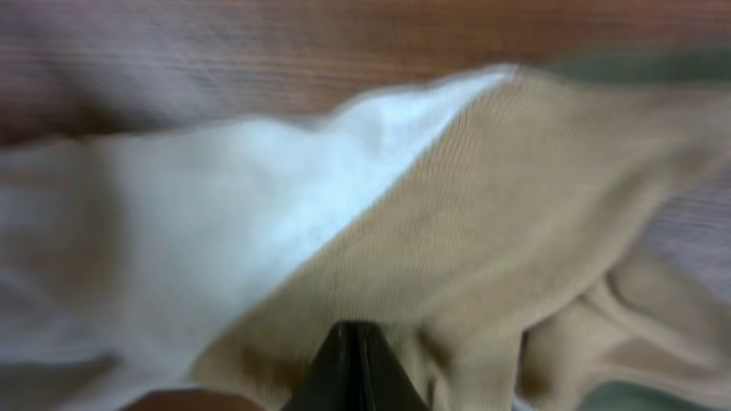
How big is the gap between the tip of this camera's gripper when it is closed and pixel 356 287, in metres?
0.02

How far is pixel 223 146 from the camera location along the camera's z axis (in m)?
0.11

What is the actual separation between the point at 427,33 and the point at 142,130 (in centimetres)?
9.3

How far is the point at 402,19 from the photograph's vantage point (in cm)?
10.0

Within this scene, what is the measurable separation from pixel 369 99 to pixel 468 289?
0.06 metres

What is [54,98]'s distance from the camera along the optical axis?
0.404 ft

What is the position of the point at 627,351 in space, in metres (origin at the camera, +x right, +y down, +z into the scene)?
(0.072, 0.040, 0.099)

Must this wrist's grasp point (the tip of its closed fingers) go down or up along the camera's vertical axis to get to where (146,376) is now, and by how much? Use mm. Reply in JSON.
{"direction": "down", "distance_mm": 21}

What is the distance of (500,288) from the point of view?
0.10m

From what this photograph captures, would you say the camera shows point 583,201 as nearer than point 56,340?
Yes

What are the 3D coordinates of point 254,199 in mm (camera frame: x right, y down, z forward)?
(-32, -1, 111)

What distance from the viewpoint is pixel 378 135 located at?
10.4 centimetres

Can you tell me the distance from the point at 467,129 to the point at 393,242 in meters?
0.04

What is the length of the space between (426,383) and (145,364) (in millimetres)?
89

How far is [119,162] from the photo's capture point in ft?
0.38

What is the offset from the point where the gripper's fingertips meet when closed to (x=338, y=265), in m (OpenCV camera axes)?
(-0.007, -0.017, 0.014)

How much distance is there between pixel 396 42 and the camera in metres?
0.10

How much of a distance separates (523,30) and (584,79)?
20 mm

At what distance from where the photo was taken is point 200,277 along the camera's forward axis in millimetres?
115

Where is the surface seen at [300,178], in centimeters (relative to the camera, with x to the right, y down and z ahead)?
(-1.8, -0.7, 10.8)

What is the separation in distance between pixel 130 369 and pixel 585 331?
0.14 metres

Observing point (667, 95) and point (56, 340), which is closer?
point (667, 95)

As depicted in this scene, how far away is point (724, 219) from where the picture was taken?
3.63 inches

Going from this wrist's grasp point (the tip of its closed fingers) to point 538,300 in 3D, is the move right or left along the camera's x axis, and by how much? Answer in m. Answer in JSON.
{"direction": "right", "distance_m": 0.048}
